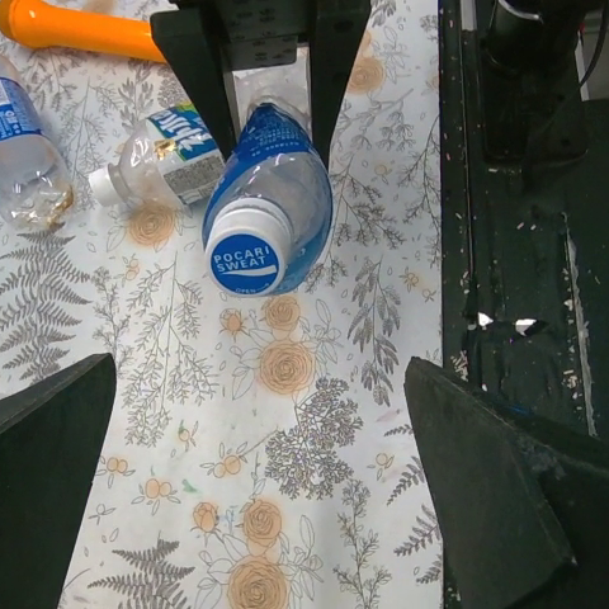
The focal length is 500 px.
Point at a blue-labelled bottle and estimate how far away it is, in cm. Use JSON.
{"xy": [268, 216], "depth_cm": 17.7}
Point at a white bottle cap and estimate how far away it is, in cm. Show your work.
Position in the image: (248, 244)
Endpoints: (238, 295), (258, 198)
Apparent size = sqrt((258 - 238)^2 + (295 - 198)^2) = 99 px
True size ≈ 3.6 cm
Depth = focal length * true size / apparent size = 500 * 3.6 / 99 = 18.2 cm
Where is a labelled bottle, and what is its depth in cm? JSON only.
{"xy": [26, 170], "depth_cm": 40.5}
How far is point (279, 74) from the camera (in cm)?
29.7
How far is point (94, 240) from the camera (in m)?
0.431
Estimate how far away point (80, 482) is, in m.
0.124
